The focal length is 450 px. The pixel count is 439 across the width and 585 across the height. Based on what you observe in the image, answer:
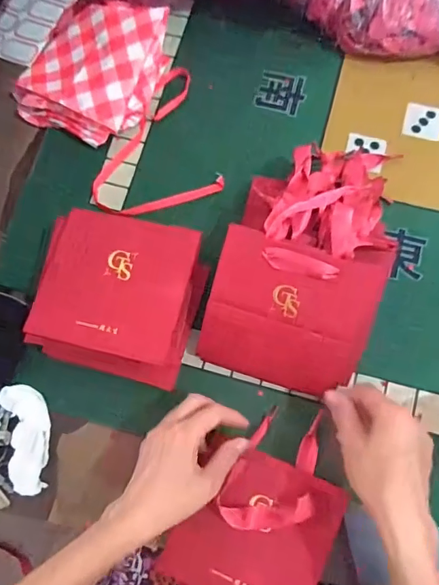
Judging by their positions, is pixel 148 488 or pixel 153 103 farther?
pixel 153 103

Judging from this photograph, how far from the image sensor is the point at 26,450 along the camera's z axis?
0.418 metres

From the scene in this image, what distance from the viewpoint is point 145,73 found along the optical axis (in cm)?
53.1

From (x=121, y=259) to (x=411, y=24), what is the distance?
1.373 ft

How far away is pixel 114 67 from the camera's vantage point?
519 mm

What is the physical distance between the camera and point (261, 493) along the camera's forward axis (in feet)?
1.353

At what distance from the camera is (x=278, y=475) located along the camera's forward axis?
16.51 inches

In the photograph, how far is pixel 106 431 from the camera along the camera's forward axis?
0.454 m

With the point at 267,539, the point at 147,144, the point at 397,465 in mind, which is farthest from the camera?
the point at 147,144

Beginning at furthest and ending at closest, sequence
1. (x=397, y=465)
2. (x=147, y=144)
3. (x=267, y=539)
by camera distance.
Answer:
(x=147, y=144) → (x=267, y=539) → (x=397, y=465)

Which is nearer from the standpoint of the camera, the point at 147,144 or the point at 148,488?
the point at 148,488

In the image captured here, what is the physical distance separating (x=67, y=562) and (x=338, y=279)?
0.324 meters

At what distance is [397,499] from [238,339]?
7.60 inches

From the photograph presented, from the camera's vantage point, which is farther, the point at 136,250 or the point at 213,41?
the point at 213,41

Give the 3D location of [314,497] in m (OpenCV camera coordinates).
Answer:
(0.091, 0.196, 0.417)

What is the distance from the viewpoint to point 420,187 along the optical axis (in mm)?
536

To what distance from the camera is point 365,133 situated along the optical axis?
21.85 inches

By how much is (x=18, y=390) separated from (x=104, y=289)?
0.133 meters

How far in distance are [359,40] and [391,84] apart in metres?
0.063

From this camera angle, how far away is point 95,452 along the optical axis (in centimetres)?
44.8

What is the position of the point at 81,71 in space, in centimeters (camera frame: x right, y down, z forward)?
(-15.6, -24.6, 52.5)

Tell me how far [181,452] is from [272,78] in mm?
453

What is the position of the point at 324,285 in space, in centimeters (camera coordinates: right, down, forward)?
(9.3, -0.5, 40.6)
